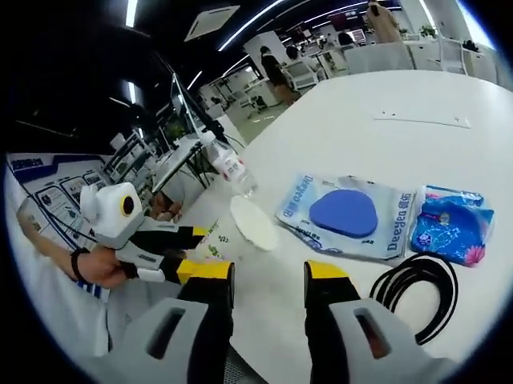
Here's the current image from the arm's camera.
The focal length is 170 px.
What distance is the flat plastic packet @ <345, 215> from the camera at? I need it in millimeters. 222 millimeters.
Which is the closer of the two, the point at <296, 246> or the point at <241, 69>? The point at <296, 246>.
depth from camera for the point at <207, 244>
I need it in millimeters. 156 millimeters.
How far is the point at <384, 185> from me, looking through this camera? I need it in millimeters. 223 millimeters.
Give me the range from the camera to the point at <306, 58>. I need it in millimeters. 2028 millimeters.
